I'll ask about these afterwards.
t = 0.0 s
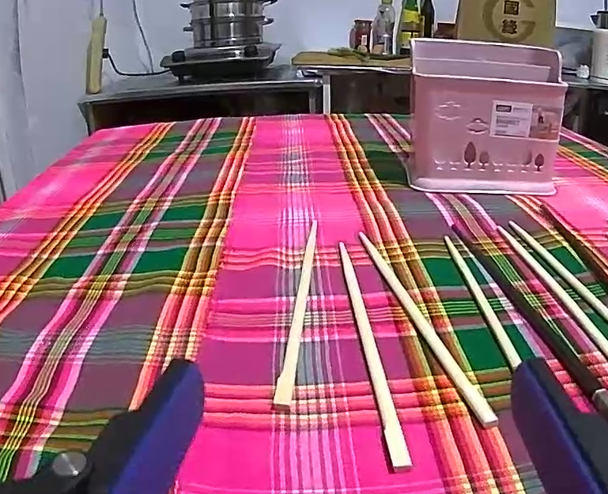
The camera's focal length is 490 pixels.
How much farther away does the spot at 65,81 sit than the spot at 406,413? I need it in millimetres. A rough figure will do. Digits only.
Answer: 1023
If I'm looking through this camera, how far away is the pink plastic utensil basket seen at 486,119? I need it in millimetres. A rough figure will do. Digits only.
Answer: 405
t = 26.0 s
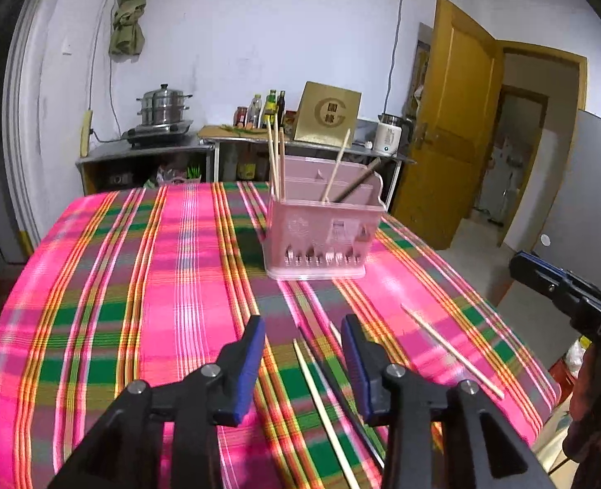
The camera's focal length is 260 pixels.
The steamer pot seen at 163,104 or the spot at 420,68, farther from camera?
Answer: spot at 420,68
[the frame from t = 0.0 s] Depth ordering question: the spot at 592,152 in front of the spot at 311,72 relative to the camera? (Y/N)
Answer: Y
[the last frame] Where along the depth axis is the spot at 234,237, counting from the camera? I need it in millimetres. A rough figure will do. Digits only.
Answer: 403
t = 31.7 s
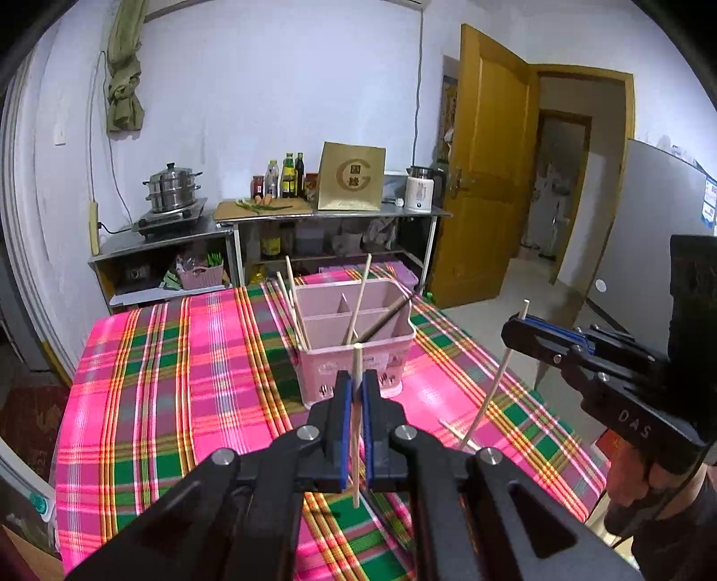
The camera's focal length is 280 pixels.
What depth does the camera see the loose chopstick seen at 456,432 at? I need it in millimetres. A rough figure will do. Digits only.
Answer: 328
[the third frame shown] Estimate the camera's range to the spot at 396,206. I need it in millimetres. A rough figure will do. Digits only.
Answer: 1383
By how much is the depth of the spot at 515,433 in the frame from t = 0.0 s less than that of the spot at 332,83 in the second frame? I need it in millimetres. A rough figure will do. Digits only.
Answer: 1240
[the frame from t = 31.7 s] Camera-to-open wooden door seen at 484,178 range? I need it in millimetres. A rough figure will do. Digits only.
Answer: 1439
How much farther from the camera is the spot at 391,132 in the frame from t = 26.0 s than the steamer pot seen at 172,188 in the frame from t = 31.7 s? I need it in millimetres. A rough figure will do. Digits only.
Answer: 274
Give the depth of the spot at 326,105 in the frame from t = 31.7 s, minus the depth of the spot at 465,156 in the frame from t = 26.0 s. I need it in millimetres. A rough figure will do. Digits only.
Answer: -289
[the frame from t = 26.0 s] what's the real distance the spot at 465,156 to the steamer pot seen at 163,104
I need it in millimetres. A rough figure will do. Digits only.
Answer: 1995
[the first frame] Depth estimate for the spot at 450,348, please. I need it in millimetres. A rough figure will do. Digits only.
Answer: 237
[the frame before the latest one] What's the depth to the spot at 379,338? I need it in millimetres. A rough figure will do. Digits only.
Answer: 267
